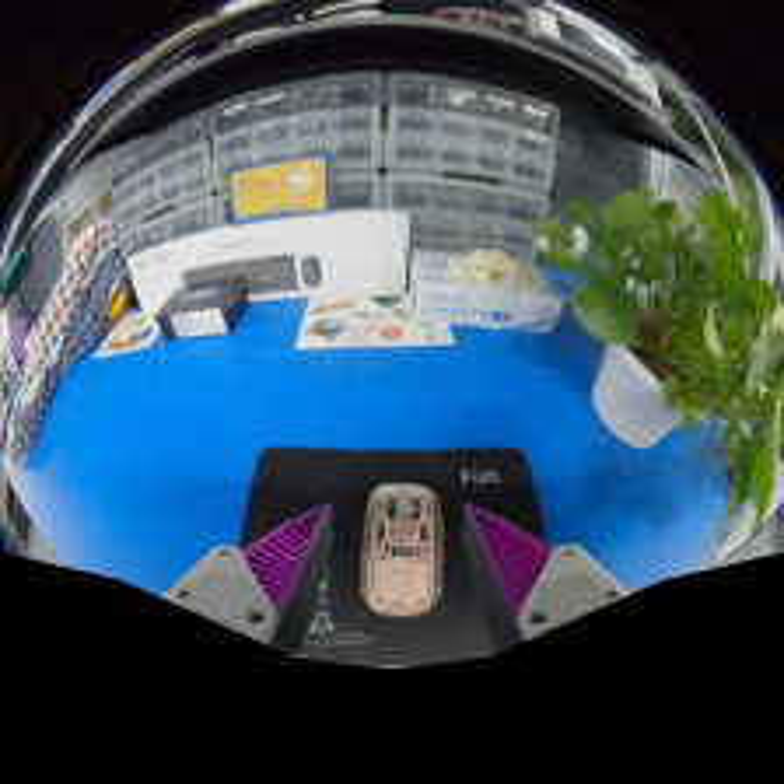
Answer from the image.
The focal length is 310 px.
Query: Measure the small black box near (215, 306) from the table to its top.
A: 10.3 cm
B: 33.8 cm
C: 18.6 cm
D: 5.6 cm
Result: D
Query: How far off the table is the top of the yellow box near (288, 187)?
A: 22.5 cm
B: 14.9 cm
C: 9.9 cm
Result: A
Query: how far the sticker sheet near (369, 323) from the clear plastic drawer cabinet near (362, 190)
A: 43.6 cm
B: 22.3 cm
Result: B
